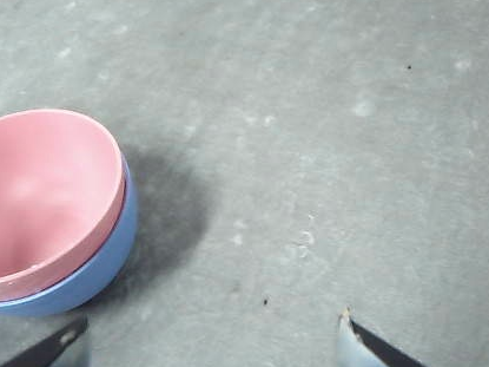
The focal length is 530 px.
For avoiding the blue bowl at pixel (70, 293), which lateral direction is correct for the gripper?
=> Right
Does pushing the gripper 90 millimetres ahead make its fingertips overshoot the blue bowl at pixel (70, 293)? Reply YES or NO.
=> NO
